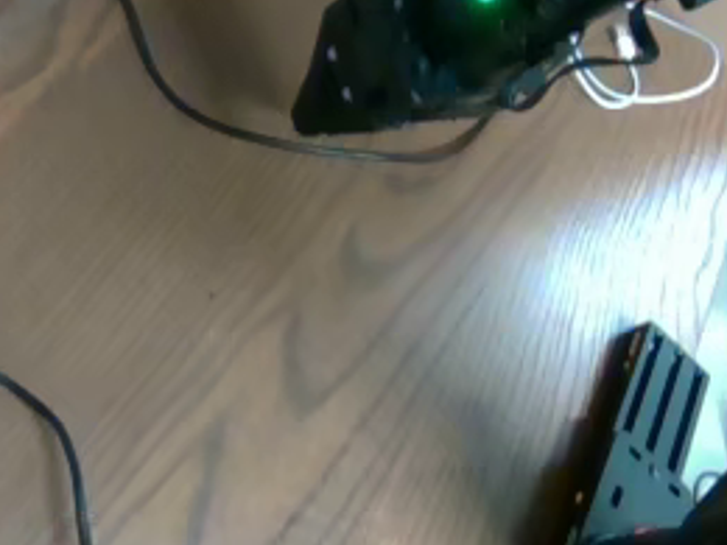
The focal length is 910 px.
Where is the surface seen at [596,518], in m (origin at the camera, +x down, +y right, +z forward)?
(0.143, 0.131, 0.555)

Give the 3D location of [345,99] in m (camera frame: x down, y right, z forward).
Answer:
(-0.084, -0.011, 0.452)

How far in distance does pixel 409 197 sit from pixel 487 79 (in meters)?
0.181

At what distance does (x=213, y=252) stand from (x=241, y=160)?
0.067 metres

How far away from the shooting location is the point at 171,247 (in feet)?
1.597

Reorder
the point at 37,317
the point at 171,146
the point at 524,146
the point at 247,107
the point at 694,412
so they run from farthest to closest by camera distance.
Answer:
the point at 524,146, the point at 694,412, the point at 247,107, the point at 171,146, the point at 37,317

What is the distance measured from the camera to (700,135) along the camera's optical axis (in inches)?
32.79

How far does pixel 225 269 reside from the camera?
1.644 ft

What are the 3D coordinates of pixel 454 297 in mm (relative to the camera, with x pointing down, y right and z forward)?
(16, 54, 594)

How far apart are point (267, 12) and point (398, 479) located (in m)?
0.307

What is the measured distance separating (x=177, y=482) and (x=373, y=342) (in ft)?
0.510

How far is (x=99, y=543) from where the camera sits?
0.402 meters

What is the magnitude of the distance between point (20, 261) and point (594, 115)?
48.7cm

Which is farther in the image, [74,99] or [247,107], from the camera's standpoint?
[247,107]

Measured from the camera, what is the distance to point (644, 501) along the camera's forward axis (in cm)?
58.4

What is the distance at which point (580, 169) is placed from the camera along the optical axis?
0.719m

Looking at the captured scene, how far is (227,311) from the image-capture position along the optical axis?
1.613ft

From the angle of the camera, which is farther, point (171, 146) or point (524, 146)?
point (524, 146)

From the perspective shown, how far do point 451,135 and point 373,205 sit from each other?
0.330 ft

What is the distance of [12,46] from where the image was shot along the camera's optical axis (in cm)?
47.6

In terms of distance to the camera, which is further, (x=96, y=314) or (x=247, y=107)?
(x=247, y=107)

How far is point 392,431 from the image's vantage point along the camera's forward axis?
526 mm

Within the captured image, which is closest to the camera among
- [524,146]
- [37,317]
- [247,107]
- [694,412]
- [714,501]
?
[37,317]
